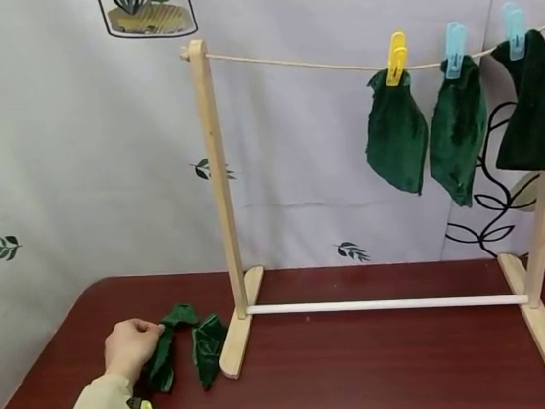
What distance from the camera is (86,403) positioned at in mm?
507

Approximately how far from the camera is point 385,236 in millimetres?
720

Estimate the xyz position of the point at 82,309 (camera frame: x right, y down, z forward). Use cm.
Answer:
(-32.0, 19.6, 79.7)

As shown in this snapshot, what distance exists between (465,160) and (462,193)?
0.169 ft

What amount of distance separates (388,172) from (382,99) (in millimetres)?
102

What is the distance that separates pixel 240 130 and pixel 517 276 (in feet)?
1.61

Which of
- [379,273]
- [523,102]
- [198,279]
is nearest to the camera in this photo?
[523,102]

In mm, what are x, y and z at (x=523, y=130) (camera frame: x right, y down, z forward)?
(256, -83, 438)

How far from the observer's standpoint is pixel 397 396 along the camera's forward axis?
1.827 ft

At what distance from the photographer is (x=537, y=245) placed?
54.5 centimetres

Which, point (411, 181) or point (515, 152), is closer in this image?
point (515, 152)

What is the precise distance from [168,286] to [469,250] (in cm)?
54.3

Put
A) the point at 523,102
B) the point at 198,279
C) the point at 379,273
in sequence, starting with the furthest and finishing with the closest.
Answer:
the point at 198,279, the point at 379,273, the point at 523,102

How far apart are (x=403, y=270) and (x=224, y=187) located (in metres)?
0.38

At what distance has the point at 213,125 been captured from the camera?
497mm

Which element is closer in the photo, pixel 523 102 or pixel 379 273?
pixel 523 102

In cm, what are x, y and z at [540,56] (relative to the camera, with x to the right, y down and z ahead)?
(25.4, -15.5, 40.3)

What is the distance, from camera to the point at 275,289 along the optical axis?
0.76 meters

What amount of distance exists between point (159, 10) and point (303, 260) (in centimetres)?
47.5

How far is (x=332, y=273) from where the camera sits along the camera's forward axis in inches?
30.66

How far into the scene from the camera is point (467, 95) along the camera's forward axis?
1.417 feet

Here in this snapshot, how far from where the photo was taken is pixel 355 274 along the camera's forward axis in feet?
2.51
